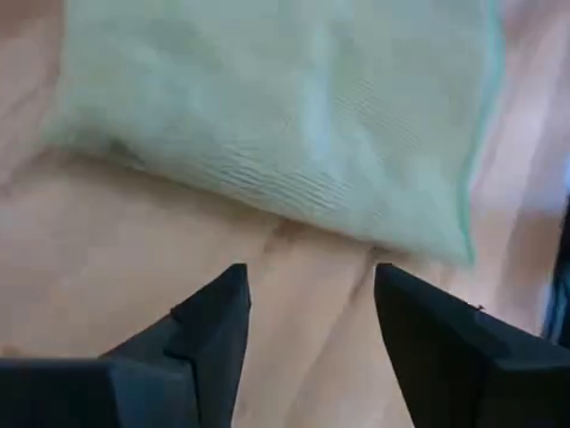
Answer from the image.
How far is the spot at pixel 537,88 from where the picture was taken?
(A) 11 centimeters (B) 19 centimeters (C) 54 centimeters (D) 32 centimeters
-> D
How far from the camera would you say the spot at pixel 317,354 is?
(A) 16 centimeters (B) 62 centimeters (C) 8 centimeters (D) 31 centimeters
-> A
farther from camera: the spot at pixel 349,381 than the spot at pixel 400,291?
(A) No (B) Yes
-> B
The spot at pixel 399,375 is how far from the spot at pixel 400,291? Roughly is fine.
-> 2 centimeters.
What is the depth value of the spot at pixel 411,287?
(A) 9 centimeters (B) 1 centimeter (C) 5 centimeters (D) 2 centimeters
-> A
